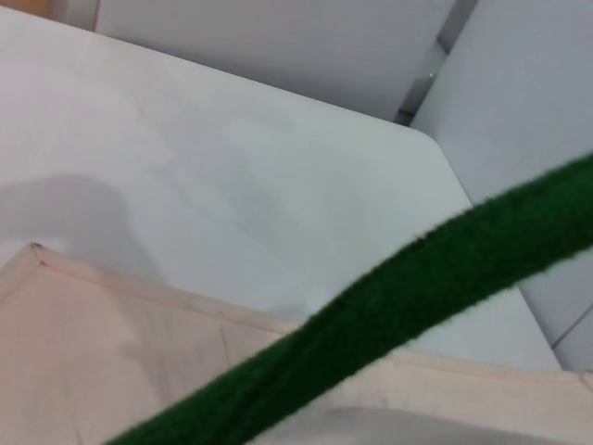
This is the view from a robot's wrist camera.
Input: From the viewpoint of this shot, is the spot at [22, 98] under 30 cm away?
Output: nope
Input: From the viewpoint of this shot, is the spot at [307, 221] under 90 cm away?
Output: yep
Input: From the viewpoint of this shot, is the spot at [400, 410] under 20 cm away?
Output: nope
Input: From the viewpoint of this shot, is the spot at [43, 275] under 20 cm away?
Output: nope
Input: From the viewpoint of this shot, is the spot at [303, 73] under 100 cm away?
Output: yep
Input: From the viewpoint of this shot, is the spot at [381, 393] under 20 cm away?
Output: nope
